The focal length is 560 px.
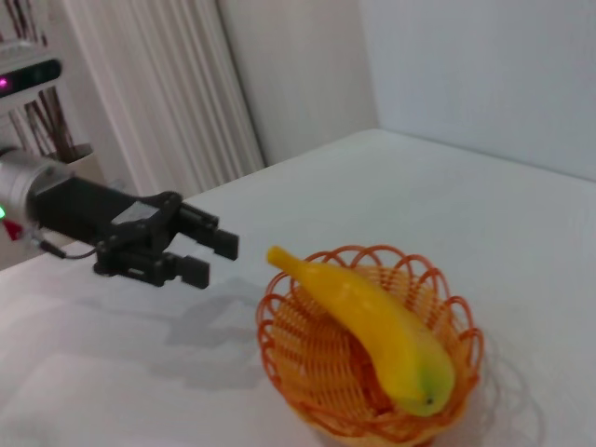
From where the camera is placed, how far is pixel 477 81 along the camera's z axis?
23.21 inches

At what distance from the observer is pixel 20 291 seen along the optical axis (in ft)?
1.966

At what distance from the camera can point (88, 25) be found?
1190 mm

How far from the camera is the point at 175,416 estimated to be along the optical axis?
14.27 inches

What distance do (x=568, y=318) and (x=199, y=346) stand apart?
25.6 cm

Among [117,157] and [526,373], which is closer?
[526,373]

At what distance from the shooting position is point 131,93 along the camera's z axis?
1285mm

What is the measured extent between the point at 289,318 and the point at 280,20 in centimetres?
78.2

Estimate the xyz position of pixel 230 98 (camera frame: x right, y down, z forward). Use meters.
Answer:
(-0.179, -0.308, 1.372)

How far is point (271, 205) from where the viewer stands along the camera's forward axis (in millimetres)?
649

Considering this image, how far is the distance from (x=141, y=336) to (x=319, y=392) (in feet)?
0.628

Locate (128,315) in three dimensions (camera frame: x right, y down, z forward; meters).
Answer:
(-0.154, 0.079, 0.497)

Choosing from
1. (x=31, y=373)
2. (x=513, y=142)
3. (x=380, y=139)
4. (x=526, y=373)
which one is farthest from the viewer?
(x=380, y=139)

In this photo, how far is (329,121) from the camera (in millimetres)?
1008

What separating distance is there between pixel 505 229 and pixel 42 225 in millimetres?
361

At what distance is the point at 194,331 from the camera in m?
0.447

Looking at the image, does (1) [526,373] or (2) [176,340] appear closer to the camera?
(1) [526,373]

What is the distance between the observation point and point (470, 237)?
1.560 ft

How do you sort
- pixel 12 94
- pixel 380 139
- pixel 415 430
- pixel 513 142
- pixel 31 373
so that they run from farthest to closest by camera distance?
pixel 380 139 > pixel 513 142 > pixel 31 373 > pixel 12 94 > pixel 415 430

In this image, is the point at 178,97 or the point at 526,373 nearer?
the point at 526,373

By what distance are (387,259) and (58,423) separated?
0.273 metres

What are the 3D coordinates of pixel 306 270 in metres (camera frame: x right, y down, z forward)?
(0.002, 0.030, 0.364)

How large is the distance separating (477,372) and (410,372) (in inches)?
2.01
